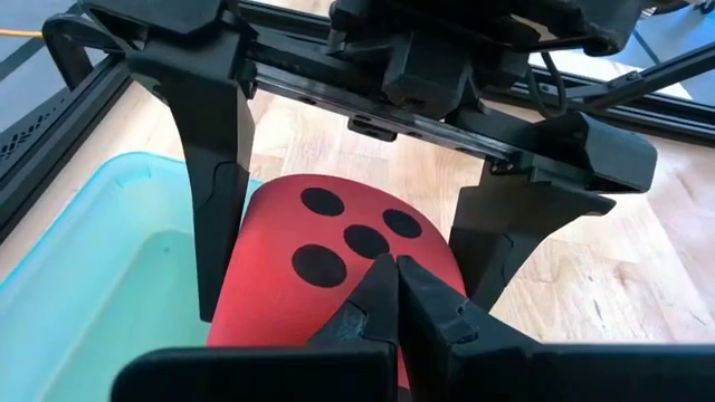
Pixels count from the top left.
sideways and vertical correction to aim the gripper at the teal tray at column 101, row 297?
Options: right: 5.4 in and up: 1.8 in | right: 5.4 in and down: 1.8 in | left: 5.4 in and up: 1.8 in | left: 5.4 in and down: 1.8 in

left: 5.4 in and down: 1.8 in

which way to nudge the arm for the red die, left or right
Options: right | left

left

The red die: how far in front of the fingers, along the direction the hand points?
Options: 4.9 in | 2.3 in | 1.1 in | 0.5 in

0.5 in

